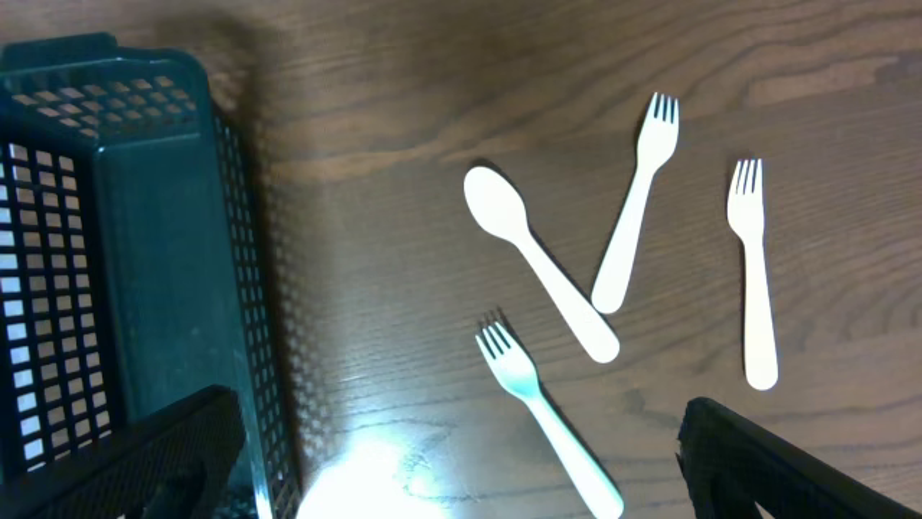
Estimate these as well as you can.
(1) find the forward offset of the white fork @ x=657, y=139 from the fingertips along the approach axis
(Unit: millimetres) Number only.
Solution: 256
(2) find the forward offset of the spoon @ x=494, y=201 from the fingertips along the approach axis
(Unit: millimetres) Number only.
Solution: 231
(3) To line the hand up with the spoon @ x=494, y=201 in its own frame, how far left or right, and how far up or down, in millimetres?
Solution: right: 24, down: 25
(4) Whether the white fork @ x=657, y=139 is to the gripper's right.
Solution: yes
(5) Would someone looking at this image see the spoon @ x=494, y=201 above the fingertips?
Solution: yes
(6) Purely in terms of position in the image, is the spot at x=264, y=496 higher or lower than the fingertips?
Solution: lower
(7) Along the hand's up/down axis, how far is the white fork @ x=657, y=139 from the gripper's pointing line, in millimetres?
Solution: up: 12
